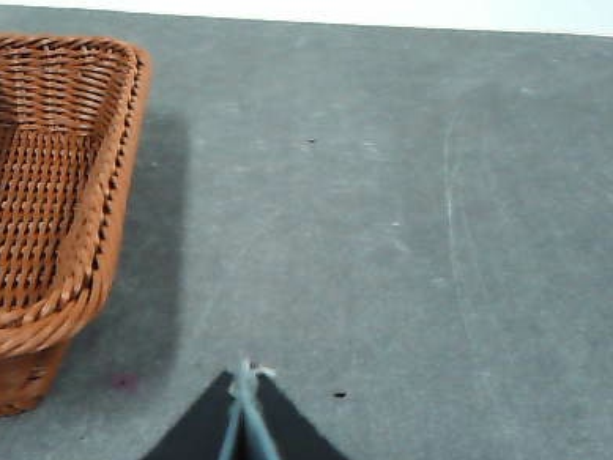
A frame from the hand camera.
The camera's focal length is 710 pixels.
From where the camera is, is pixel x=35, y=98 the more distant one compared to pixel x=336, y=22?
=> no
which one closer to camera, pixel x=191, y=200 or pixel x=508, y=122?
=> pixel x=191, y=200
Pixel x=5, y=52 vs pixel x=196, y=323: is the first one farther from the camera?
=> yes
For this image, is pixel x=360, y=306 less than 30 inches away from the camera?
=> yes
